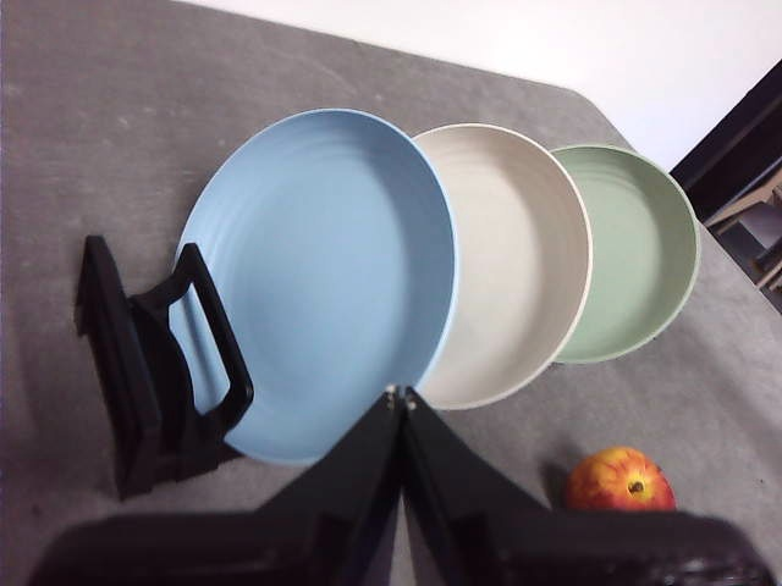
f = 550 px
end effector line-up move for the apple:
15.5 cm to the right and 19.1 cm down
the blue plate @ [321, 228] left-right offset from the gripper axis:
4.9 cm to the left
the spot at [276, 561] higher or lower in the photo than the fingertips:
lower
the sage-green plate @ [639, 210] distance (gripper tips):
43.3 cm
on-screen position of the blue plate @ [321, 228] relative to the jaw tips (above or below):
above
